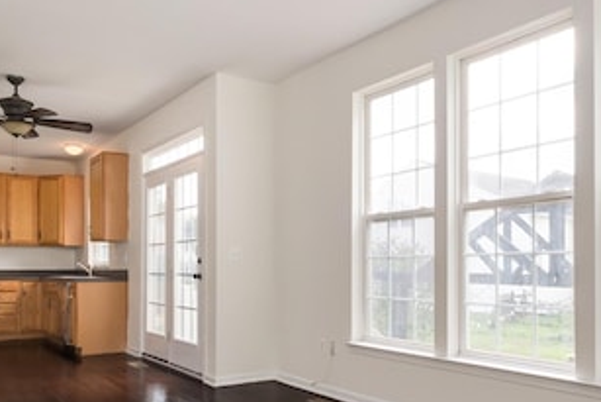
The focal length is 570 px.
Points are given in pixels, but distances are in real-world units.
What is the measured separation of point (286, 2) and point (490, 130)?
1552mm

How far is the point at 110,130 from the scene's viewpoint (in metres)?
7.24

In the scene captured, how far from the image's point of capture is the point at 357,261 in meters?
4.48

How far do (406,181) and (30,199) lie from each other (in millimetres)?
6407

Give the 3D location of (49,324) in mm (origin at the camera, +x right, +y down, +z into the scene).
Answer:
(-3432, 1701, 7626)

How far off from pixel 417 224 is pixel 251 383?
2.14m

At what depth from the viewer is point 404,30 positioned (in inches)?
166

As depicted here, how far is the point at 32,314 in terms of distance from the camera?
8.02m

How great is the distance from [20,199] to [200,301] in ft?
15.1

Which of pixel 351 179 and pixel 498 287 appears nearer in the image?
pixel 498 287

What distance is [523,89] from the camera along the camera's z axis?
3.50 metres

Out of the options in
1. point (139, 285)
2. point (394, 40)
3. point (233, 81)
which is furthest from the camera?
point (139, 285)

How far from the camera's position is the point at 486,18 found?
3643 millimetres

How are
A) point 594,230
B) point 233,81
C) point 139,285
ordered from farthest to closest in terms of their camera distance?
point 139,285, point 233,81, point 594,230

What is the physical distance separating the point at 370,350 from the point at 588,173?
1969 millimetres

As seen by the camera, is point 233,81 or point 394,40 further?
point 233,81

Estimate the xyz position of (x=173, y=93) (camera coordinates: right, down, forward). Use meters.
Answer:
(-1.26, -1.04, 5.78)

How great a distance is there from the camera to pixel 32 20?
13.5ft

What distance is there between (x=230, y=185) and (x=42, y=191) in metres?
4.68

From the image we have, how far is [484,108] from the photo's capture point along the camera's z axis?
146 inches

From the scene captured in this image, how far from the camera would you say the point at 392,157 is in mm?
4374

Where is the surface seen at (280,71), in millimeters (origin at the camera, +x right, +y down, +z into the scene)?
(-179, -1115, 5201)

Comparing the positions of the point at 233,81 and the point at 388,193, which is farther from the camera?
the point at 233,81
